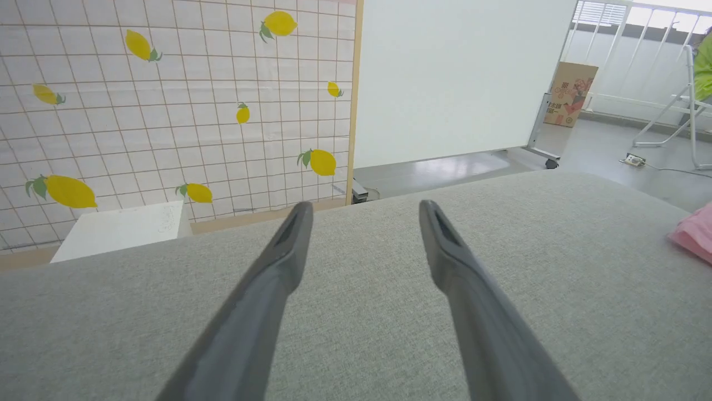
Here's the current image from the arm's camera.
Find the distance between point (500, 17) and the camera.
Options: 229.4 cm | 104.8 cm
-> 104.8 cm
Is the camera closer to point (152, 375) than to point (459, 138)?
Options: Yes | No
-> Yes
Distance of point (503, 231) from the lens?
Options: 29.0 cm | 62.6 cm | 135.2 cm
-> 29.0 cm
